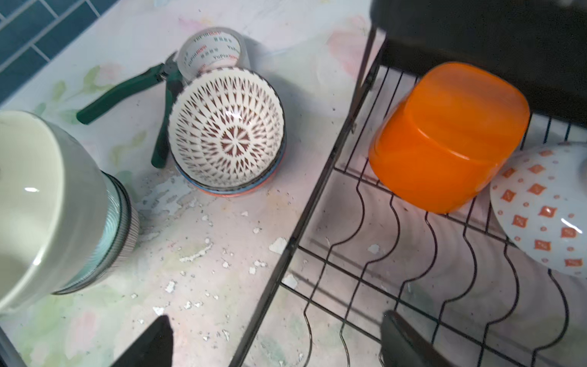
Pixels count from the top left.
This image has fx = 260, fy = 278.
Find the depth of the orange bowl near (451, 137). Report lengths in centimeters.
21 centimeters
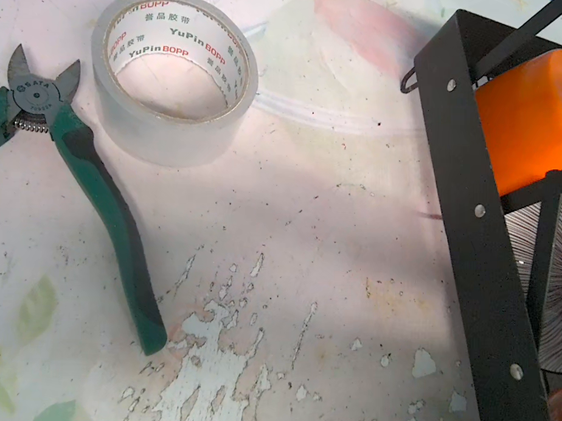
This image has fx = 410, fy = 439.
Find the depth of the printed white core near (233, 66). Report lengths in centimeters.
27 centimeters
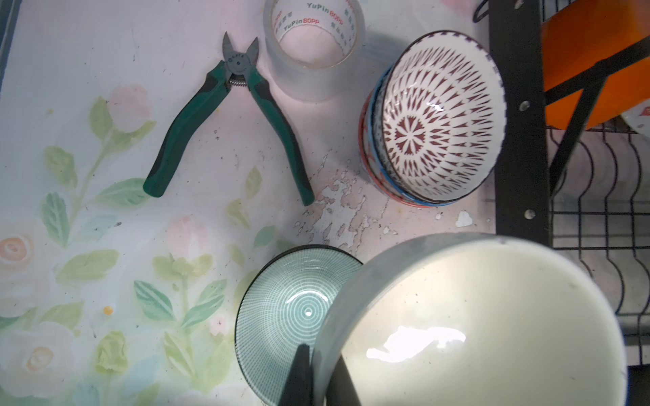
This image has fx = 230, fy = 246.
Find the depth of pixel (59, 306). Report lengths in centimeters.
21 centimeters
